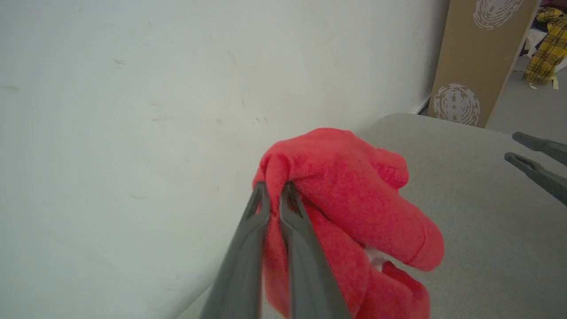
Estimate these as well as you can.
> Depth estimate for the spot at pixel (506, 178), please. Give it in cm. Use a full sentence.
The camera sees the spot at pixel (506, 178) at a depth of 43.1 cm.
> Which is nearer to us in this shot, the spot at pixel (120, 280) or the spot at pixel (183, 29)? Use a full sentence.
Depth-wise, of the spot at pixel (120, 280) and the spot at pixel (183, 29), the nearer is the spot at pixel (183, 29).
> From the camera, how far is the spot at pixel (520, 285) in cm? Tell me briefly.
The depth of the spot at pixel (520, 285) is 30.3 cm.
> How far away from the viewer does the spot at pixel (337, 49) sit in cm? Use a full sentence.
Seen from the camera, the spot at pixel (337, 49) lies at a depth of 55.7 cm.
> What's the depth to the spot at pixel (227, 110) in cm? Use a full sentence.
In camera coordinates, the spot at pixel (227, 110) has a depth of 42.9 cm.
> How far apart are the spot at pixel (337, 49) and the spot at pixel (520, 285) in real space, point to point in cm? Use a full sentence.
The segment joining the spot at pixel (337, 49) and the spot at pixel (520, 285) has a length of 57.0 cm.
> Looking at this photo, what's the depth of the spot at pixel (469, 116) in cm? Use a full sentence.
The distance from the camera to the spot at pixel (469, 116) is 103.6 cm.
> The spot at pixel (227, 110) from the spot at pixel (506, 178), distance in cm? Use a full sentence.
A straight line from the spot at pixel (227, 110) to the spot at pixel (506, 178) would be 58.3 cm long.
